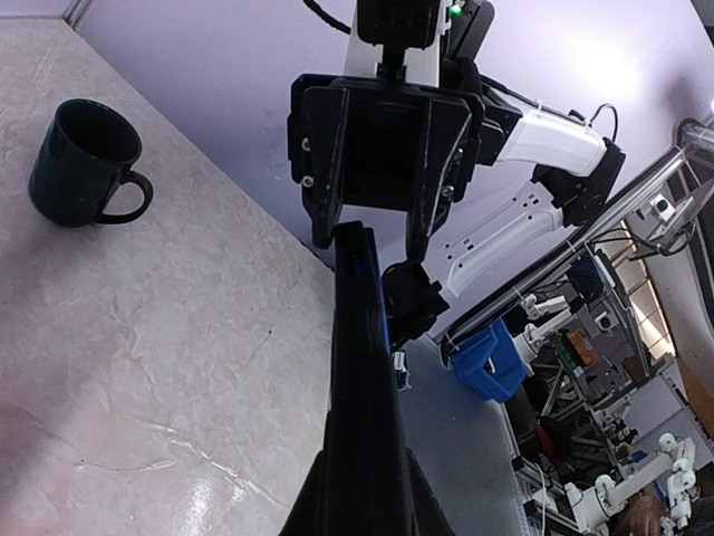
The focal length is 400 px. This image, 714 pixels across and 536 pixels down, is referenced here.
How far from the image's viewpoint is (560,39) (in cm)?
54.4

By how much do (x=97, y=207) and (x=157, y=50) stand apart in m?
0.444

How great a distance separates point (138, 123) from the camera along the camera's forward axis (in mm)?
479

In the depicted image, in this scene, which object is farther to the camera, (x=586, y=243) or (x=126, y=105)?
(x=586, y=243)

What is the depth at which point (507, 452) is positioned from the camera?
0.748 m

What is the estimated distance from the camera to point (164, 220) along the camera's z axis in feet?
1.341

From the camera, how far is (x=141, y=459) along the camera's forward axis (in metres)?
0.224

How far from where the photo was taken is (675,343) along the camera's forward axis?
3.696 metres

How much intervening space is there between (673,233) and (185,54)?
3.155ft

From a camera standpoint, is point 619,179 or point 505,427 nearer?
point 619,179

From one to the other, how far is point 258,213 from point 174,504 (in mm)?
454

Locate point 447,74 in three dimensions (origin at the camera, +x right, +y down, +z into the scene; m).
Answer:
(0.060, -0.131, 0.239)

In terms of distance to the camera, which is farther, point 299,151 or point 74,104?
point 74,104

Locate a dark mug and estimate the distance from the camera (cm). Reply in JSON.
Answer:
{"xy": [88, 162], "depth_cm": 24.8}

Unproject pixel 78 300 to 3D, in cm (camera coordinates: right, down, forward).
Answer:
(-22.3, 2.5, 25.9)

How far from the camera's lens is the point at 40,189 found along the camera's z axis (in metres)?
0.256

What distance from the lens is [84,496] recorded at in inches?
6.80

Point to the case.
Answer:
[363, 369]

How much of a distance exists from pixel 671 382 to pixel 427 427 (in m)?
3.680
